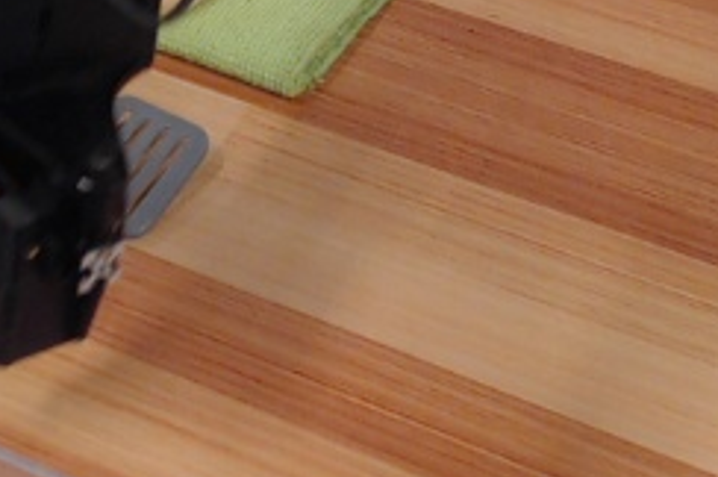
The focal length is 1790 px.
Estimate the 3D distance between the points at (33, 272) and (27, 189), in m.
0.018
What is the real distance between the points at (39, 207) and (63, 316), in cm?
4.2
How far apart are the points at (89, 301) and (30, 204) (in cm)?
3.9
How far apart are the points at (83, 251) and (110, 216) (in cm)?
1.7
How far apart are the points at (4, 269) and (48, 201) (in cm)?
1.9
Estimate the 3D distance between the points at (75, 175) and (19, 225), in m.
0.019
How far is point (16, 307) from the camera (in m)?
0.386
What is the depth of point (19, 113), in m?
0.378
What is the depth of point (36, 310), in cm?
40.2
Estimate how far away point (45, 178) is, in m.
0.378
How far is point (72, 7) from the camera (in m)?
0.384
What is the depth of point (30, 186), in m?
0.380
